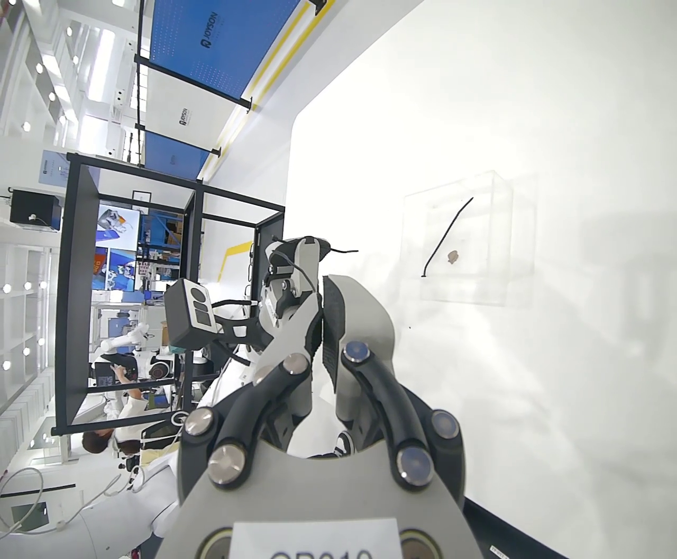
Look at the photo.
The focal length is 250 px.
Looking through the camera, the surface at (435,188) is about 1.0 ft away.
The camera is separated from the surface at (291,30) by 6.5 ft.
The surface at (143,300) is at a depth of 12.6 ft.
The Euclidean distance from the surface at (253,94) to the surface at (143,300) measures 10.9 ft.
Of the surface at (258,140) and the surface at (57,178), the camera is farther from the surface at (57,178).
Of the surface at (253,94) and the surface at (505,269), nearest the camera position is the surface at (505,269).
